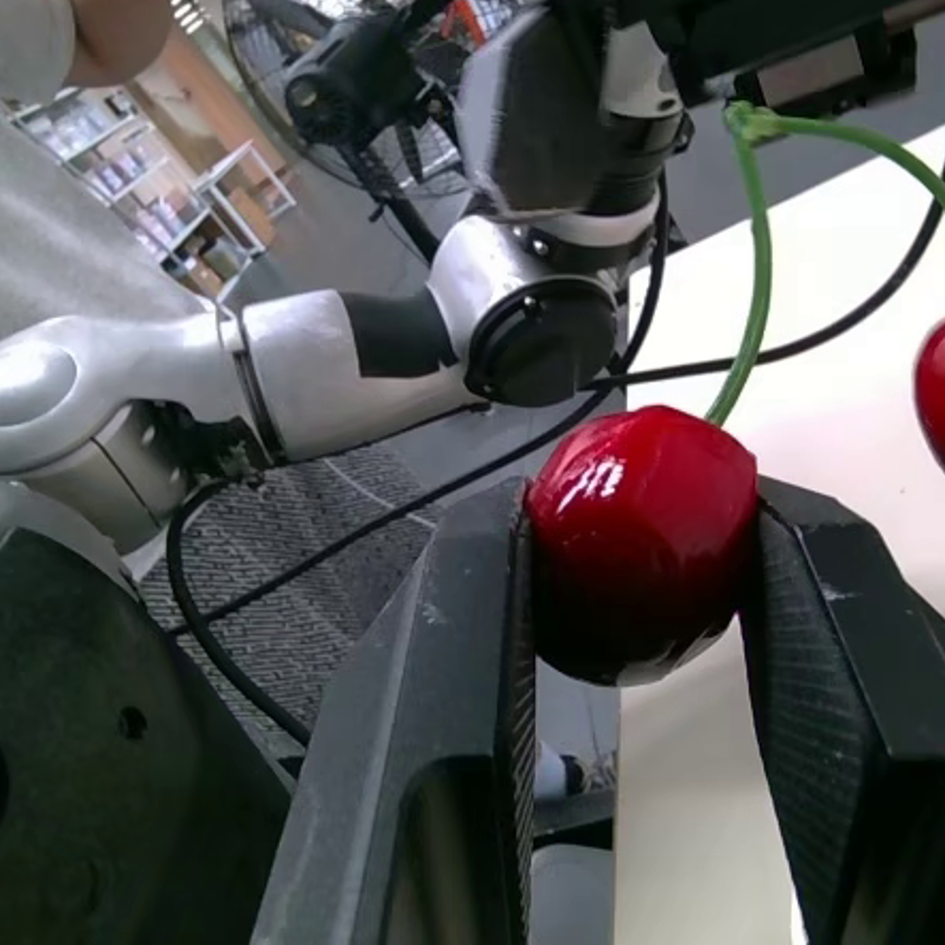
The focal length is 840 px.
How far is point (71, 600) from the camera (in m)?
0.256
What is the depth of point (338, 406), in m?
0.324
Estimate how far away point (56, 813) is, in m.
0.229
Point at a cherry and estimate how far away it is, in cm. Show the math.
Position in the image: (641, 506)
Endpoints: (642, 410), (642, 681)
Apparent size = 681 - 410 = 271 px
True size ≈ 2.9 cm
Depth = focal length × true size / apparent size = 840 × 2.9 / 271 = 9.0 cm
